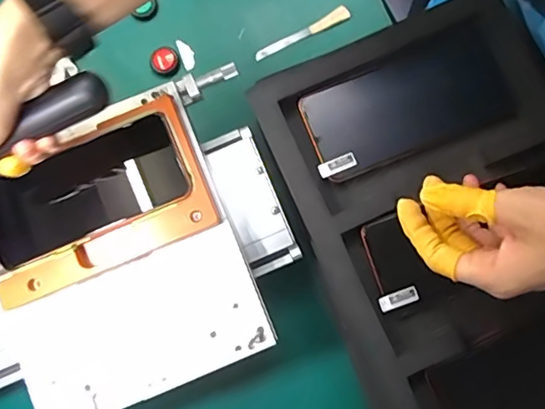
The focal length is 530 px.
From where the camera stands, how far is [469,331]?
419mm

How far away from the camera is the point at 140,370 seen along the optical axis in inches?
17.94

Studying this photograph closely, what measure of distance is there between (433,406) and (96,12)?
1.209ft

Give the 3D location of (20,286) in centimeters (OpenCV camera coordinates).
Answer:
(-19.6, 6.2, 44.0)

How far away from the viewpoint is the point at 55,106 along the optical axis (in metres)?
0.356

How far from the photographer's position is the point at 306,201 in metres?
0.408

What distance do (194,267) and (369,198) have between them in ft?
0.508

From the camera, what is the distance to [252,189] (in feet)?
1.574

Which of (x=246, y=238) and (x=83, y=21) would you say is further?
(x=246, y=238)

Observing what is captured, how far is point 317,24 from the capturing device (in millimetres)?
570

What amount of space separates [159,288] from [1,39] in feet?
0.739

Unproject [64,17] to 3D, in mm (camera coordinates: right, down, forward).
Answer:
(-126, -114, 324)

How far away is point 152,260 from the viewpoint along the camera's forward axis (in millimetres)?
451

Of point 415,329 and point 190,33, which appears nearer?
point 415,329

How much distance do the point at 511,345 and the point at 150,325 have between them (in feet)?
0.944

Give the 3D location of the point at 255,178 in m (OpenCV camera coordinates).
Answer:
(-0.015, -0.024, 0.479)

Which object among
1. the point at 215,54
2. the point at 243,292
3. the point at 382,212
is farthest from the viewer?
the point at 215,54

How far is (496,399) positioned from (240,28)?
431 millimetres

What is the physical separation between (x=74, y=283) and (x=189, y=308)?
0.093 m

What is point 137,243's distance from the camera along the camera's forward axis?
444 mm

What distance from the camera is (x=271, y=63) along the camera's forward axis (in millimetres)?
580

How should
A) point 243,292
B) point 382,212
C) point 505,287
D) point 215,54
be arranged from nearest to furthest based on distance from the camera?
point 505,287, point 382,212, point 243,292, point 215,54

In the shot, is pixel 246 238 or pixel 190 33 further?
pixel 190 33
